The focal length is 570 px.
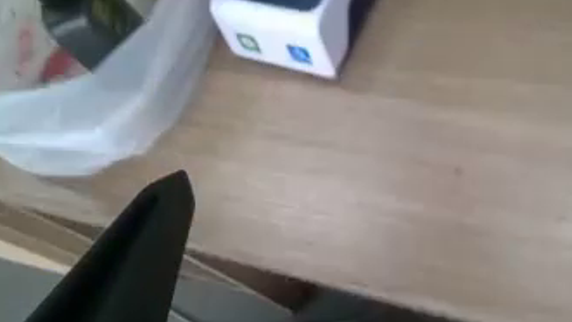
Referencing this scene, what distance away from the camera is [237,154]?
450 mm

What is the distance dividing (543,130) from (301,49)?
187 mm

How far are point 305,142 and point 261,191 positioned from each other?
0.050 metres

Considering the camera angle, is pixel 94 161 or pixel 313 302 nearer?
pixel 94 161

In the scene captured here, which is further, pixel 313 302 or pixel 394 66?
pixel 313 302

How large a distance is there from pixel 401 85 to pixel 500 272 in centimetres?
16.4

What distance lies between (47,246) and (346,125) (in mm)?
777

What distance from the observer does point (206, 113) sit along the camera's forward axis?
0.477 meters

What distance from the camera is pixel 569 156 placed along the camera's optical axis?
0.371 m

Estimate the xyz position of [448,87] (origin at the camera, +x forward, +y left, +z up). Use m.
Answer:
(0.424, -0.125, 0.056)

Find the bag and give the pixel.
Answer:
(21, 82)

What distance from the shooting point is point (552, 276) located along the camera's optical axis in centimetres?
33.8

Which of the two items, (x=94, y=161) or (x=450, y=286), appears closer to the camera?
(x=450, y=286)

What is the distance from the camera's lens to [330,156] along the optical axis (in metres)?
0.425

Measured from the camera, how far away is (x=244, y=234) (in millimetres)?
416

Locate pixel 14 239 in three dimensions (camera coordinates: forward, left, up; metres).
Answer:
(0.977, 0.436, -0.131)

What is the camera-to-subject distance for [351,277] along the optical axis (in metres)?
0.378

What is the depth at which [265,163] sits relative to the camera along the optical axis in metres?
0.439
